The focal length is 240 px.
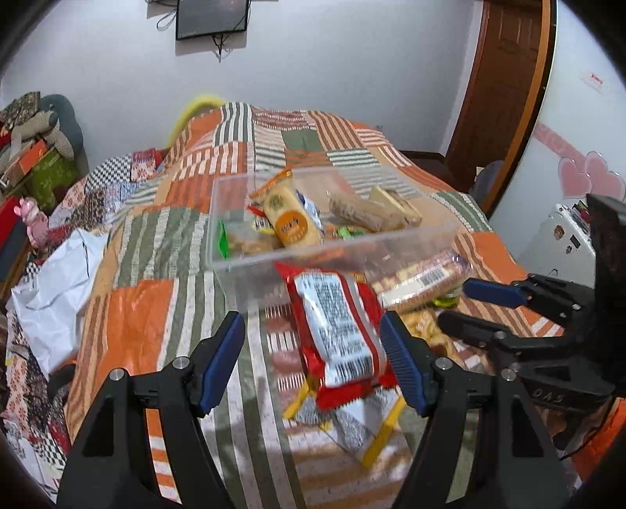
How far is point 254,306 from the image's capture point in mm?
226

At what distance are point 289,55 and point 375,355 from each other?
5.179 feet

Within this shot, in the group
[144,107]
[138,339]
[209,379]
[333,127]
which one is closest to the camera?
[209,379]

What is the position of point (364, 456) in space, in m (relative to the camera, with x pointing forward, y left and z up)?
(0.118, -0.035, -0.140)

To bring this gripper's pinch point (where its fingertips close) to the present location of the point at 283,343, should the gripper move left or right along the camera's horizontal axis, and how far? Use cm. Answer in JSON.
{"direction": "left", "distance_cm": 2.7}

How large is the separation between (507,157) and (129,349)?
1.545 m

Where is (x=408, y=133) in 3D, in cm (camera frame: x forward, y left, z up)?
(180.0, -82.2, 104.2)

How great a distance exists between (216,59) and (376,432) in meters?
1.601

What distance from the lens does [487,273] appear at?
282 millimetres

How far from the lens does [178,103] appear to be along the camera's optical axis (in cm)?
106.1

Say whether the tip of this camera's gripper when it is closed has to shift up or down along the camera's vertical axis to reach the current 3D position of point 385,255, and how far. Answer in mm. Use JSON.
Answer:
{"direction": "up", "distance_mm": 33}

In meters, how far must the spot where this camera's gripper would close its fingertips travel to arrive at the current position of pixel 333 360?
0.038

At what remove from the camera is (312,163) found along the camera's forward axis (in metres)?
0.563

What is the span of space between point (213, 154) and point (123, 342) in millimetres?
453

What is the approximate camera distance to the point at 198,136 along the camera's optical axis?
1.879 ft

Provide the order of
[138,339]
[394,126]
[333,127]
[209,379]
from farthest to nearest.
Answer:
[394,126]
[333,127]
[138,339]
[209,379]

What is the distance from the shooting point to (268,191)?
230 millimetres

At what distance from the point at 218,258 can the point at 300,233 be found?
7.7cm

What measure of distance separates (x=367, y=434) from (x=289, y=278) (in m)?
0.129

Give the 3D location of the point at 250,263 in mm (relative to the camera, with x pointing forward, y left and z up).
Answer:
(182, 49, -8)

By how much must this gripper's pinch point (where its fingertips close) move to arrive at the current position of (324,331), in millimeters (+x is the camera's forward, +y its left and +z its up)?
(22, -7, -16)

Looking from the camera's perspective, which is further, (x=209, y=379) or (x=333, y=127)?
(x=333, y=127)

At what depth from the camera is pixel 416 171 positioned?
539 mm

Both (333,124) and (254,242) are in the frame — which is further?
(333,124)

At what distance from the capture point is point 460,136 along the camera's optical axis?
1.736 meters

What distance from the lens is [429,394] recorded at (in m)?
0.061

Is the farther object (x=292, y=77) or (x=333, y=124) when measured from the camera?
(x=292, y=77)
